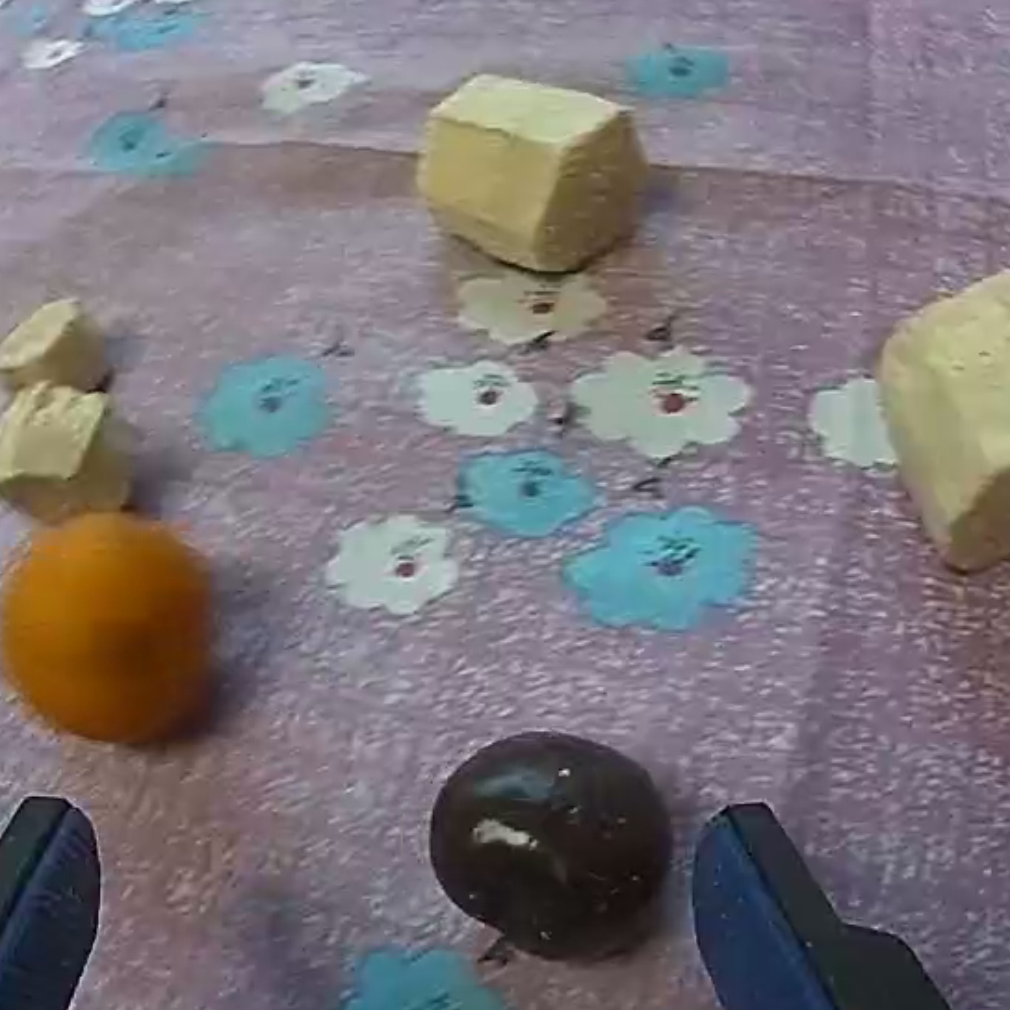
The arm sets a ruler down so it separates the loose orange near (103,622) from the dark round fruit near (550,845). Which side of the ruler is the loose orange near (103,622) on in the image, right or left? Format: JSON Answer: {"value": "left"}
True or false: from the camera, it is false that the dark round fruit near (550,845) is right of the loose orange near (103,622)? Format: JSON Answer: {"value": "false"}
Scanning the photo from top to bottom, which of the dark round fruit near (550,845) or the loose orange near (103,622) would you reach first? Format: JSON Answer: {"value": "the loose orange"}
